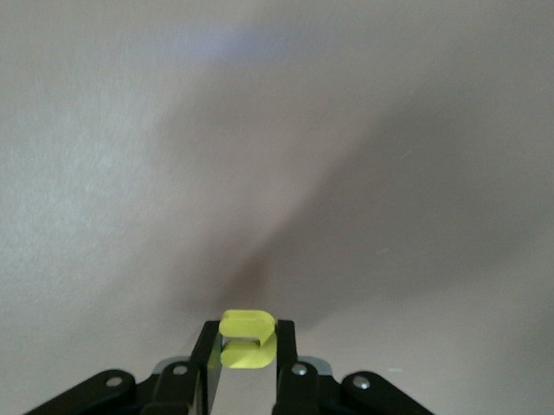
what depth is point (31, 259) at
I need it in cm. approximately 15.7 cm
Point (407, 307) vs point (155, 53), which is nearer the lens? point (155, 53)
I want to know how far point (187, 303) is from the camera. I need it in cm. approximately 16.8 cm
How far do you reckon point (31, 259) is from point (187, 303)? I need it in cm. approximately 7.0 cm
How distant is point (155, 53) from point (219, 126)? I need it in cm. approximately 3.7 cm
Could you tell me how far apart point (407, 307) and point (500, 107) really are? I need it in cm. approximately 10.2 cm
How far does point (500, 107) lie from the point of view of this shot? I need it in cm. approximately 16.2 cm
